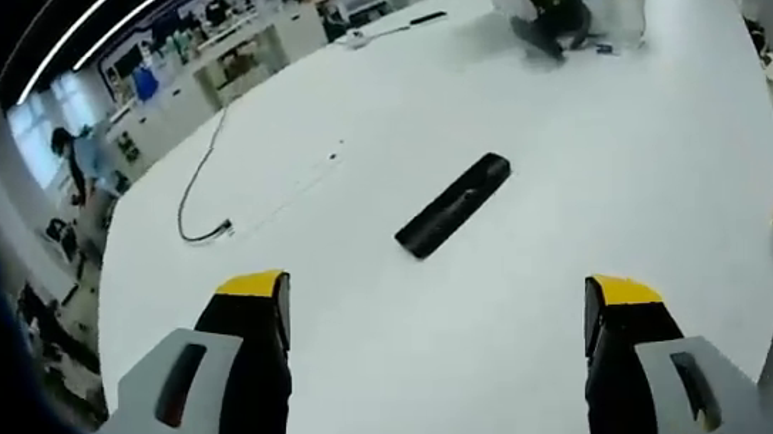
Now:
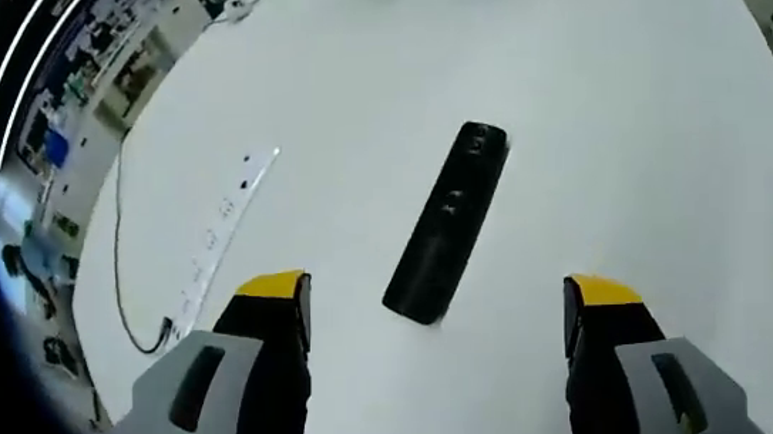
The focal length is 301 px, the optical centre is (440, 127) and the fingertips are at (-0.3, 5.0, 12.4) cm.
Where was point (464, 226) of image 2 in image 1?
[465, 210]
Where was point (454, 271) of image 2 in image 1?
[448, 232]
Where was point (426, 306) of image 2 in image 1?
[421, 244]
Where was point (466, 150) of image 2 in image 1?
[484, 169]
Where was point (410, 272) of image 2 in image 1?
[421, 224]
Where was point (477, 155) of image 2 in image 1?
[490, 174]
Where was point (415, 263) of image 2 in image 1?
[427, 220]
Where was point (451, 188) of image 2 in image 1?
[467, 187]
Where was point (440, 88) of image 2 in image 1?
[483, 131]
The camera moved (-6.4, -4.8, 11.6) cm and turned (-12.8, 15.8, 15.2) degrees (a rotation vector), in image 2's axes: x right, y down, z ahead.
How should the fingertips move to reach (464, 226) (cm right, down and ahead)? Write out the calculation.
Same point in image 1: (465, 210)
Lens distortion: small
Corrected for the turn = (465, 210) rotated by (12.8, -15.8, -15.2) degrees = (394, 143)
Shift in y = 143 − 226 = -83 px
Pixels from centre = 143 − 127 = 16 px
Depth = (focal length × move down − pixels from centre × move ahead) ÷ shift = (301 × (-4.8) − 16 × 11.6) ÷ (-83) = (-1444.8 − 185.6) ÷ (-83) = -1630.4 ÷ (-83) = 19.6 cm
Right of the camera ≈ 1.6 cm
Down from the camera ≈ 6.7 cm
From the fingertips = (right, down, depth) − fingertips = (1.6, 6.7, 19.6) − (-0.3, 5.0, 12.4) = (1.9, 1.7, 7.2) cm
Between the fingers? no
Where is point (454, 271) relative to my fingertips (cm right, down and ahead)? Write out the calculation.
Same point in image 1: (448, 232)
Lens distortion: small
Corrected for the turn = (448, 232) rotated by (12.8, -15.8, -15.2) degrees = (384, 168)
Shift in y = 168 − 271 = -103 px
Pixels from centre = 168 − 127 = 41 px
Depth = (focal length × move down − pixels from centre × move ahead) ÷ shift = (301 × (-4.8) − 41 × 11.6) ÷ (-103) = (-1444.8 − 475.6) ÷ (-103) = -1920.4 ÷ (-103) = 18.6 cm
Right of the camera ≈ 0.9 cm
Down from the camera ≈ 9.6 cm
From the fingertips = (right, down, depth) − fingertips = (0.9, 9.6, 18.6) − (-0.3, 5.0, 12.4) = (1.2, 4.6, 6.2) cm
Between the fingers? no
